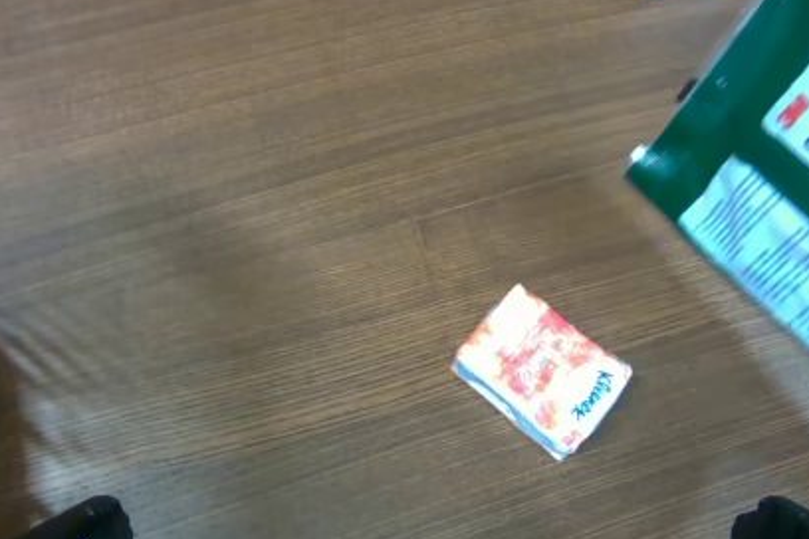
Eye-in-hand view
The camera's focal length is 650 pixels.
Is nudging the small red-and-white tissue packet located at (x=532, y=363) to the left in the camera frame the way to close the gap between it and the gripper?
yes
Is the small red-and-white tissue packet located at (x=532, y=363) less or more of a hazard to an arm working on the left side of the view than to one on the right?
less
